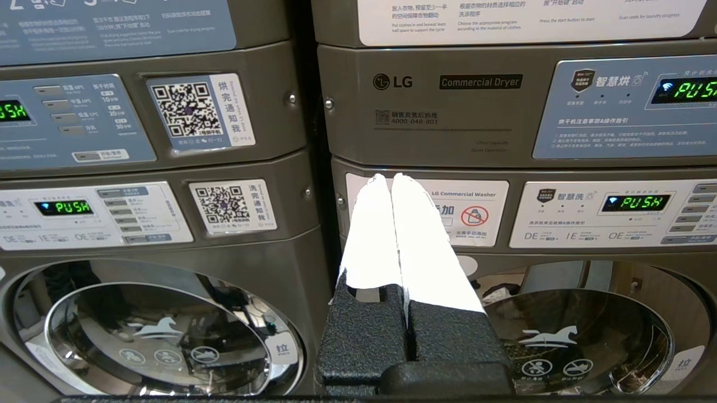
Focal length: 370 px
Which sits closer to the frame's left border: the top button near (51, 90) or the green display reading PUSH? the top button
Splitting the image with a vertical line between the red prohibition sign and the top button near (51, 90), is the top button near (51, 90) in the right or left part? left
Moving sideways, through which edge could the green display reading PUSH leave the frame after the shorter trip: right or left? right
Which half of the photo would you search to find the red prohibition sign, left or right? right
